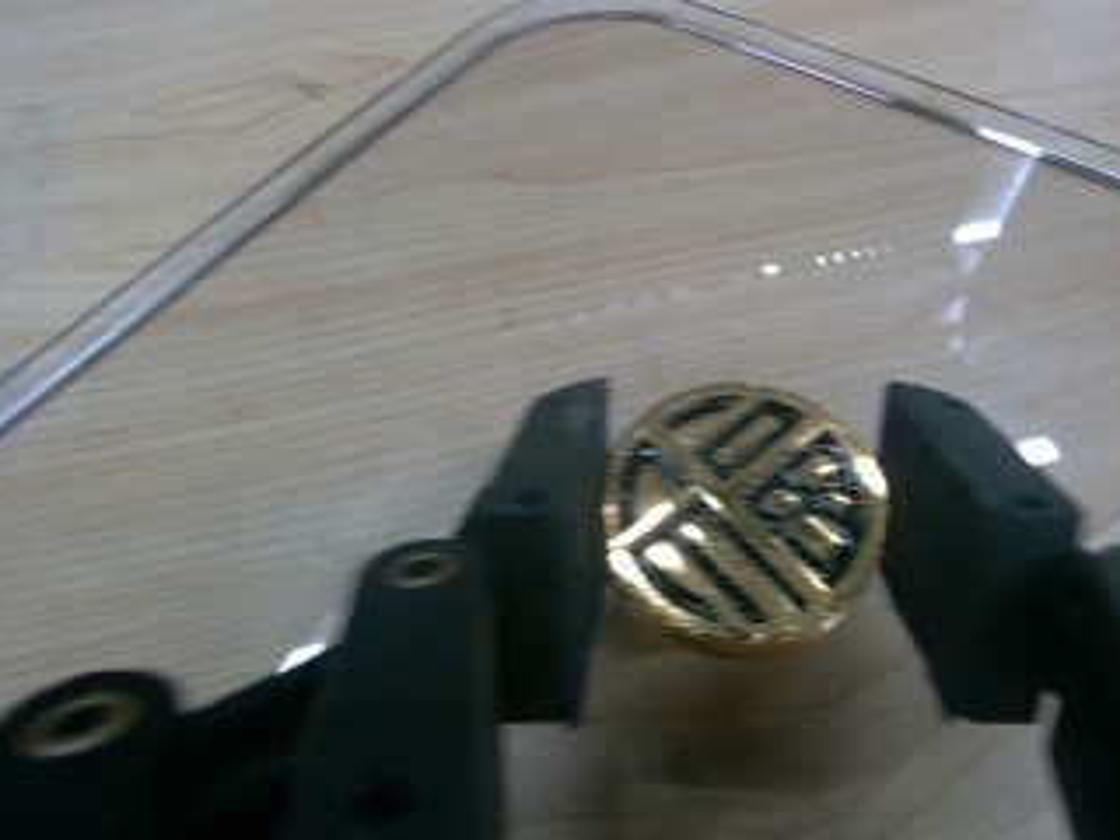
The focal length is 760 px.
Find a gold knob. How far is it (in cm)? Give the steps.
Position in the image: (743, 491)
Endpoints: (662, 621), (820, 411)
Apparent span = sqrt((820 - 662)**2 + (621 - 411)**2) = 263 px
Actual span ~ 3.0 cm
Distance = focal length * actual span / apparent span = 760 * 3.0 / 263 = 8.7 cm
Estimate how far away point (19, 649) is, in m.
0.113
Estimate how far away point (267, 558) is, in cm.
12.0
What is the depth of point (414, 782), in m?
0.049
